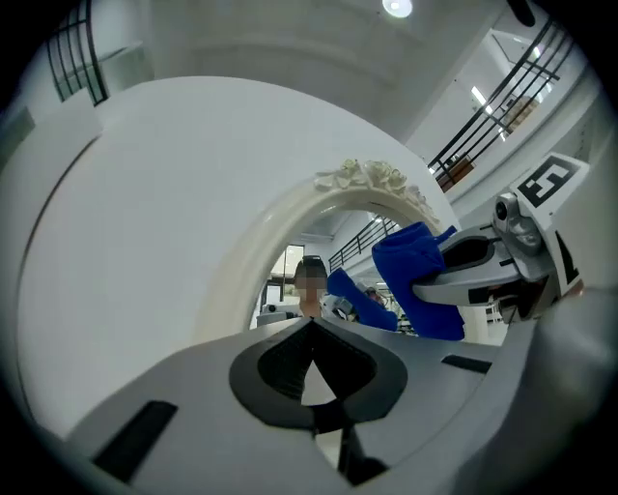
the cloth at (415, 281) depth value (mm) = 123
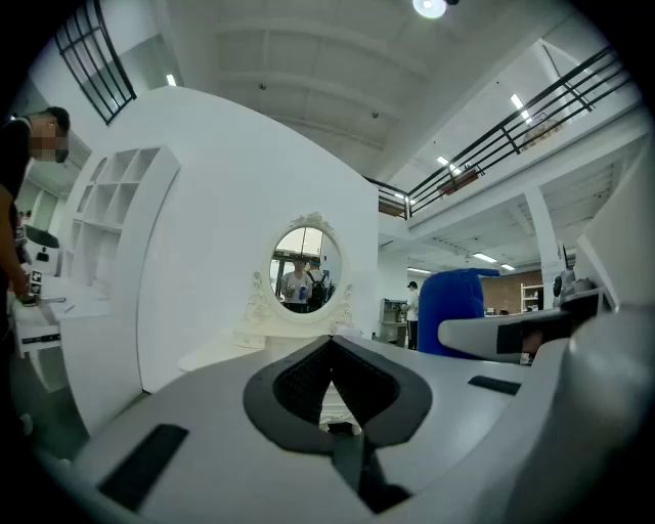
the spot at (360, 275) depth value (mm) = 1026
